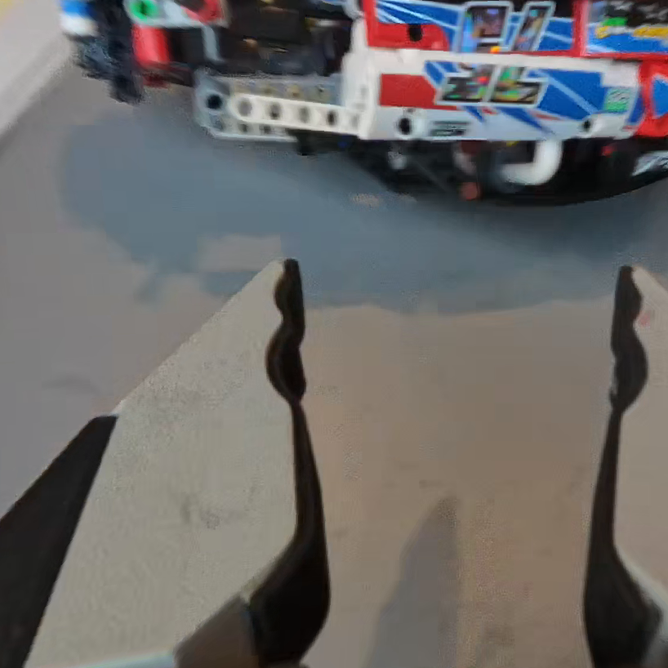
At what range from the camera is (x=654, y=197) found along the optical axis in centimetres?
30.8

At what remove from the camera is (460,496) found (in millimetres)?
228

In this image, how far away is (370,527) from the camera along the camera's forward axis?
0.22 meters

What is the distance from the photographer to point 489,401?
0.24 m

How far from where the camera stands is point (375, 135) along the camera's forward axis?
187mm

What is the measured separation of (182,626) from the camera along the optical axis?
2.72 inches
